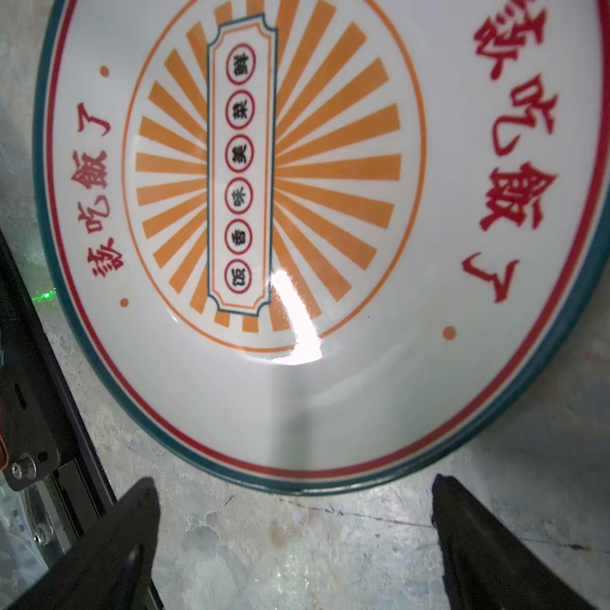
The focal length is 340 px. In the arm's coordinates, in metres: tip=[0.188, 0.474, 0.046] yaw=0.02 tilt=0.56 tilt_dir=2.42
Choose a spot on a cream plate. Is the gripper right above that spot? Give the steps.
Cream plate: at (332, 185)
Spot straight below the gripper: (330, 440)
Offset right in the image: about 0.000 m
Offset up in the image: about 0.085 m
Image right, in the arm's axes = (cos(yaw), sin(yaw)) = (cos(0.02), sin(0.02)) = (1.000, 0.020)
Image up, in the arm's axes = (-sin(yaw), cos(yaw)) = (-0.020, 1.000)
Move = offset right * image right + offset up * image up = 0.000 * (1.000, 0.020) + 0.085 * (-0.020, 1.000) = (-0.002, 0.085) m
Target = tip + move = (0.188, 0.474) + (-0.002, 0.085) = (0.186, 0.559) m
Length of the move = sqrt((-0.002)^2 + 0.085^2) = 0.085 m
Lined up (within 0.02 m)? 0.085 >= 0.02, so no
